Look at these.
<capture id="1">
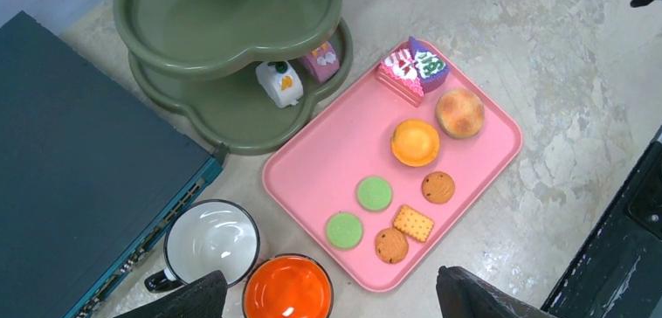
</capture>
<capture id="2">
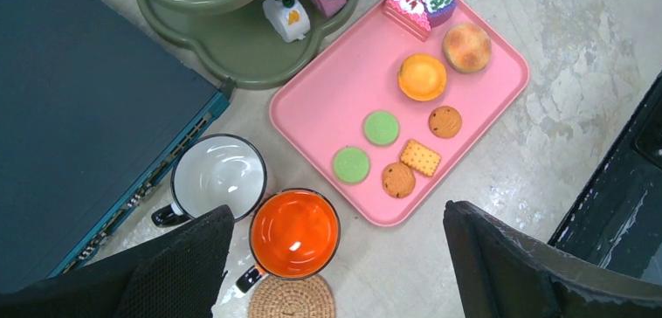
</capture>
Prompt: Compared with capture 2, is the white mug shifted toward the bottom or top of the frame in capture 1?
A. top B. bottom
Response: B. bottom

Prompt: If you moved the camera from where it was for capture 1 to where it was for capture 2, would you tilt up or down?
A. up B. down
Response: B. down

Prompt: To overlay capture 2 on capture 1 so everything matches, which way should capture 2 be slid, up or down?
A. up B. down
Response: B. down

